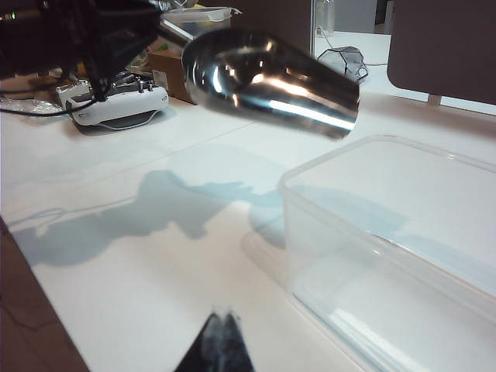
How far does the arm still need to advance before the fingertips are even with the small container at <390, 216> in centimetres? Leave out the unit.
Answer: 22.6
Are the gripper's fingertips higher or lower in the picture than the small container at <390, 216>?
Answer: lower
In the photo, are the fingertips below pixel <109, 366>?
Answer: no
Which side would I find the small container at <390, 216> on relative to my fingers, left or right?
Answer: right
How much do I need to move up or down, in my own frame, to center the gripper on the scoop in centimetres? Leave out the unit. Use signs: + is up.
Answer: 1.4
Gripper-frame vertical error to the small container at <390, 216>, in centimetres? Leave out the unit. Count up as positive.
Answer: -13.0
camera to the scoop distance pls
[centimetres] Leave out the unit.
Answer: 26.7
